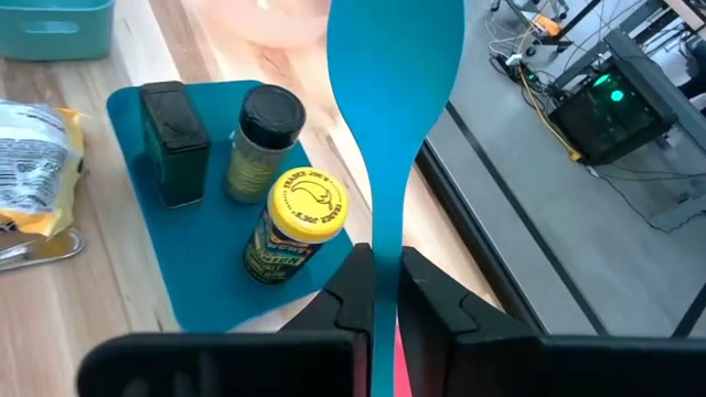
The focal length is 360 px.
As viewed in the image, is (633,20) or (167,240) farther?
(633,20)

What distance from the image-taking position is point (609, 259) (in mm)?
2012

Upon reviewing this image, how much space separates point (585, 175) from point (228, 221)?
260.9cm

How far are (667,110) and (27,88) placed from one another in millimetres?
2776

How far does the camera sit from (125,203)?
280 mm

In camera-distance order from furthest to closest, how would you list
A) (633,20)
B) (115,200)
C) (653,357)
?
(633,20)
(115,200)
(653,357)

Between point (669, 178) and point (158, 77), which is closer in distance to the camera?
point (158, 77)

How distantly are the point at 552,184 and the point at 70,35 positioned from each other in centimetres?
233.4

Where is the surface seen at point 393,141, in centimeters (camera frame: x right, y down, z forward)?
(1.0, -1.6, 9.7)

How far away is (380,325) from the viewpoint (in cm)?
9.7

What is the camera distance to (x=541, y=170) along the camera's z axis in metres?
2.170

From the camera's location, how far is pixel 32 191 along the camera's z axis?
0.726 ft

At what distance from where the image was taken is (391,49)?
0.296 ft

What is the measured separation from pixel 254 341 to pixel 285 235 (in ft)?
0.620

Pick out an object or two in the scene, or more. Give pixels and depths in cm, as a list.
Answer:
- yellow-lidded jar [298,221]: 21.0 cm
- teal spoon [393,66]: 9.2 cm
- black-lidded jar [265,135]: 24.5 cm
- dark box [171,143]: 23.0 cm

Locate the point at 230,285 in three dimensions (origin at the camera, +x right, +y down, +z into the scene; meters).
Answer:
(-0.098, 0.067, 0.284)

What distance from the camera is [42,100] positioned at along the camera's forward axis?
11.46 inches

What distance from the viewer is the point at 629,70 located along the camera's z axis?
7.024ft
